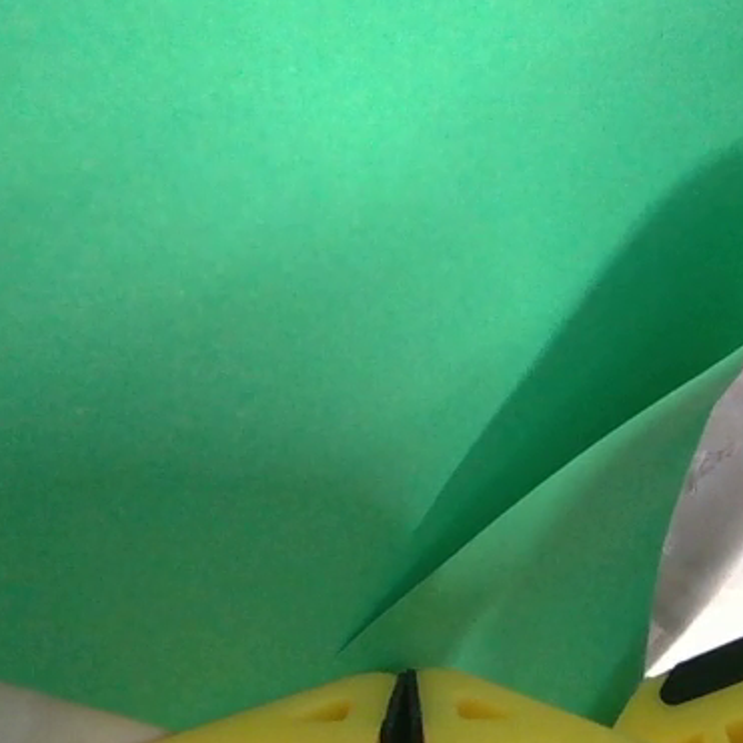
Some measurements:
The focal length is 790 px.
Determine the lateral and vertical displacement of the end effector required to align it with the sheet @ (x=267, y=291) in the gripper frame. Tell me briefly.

1 cm left and 5 cm up, roughly.

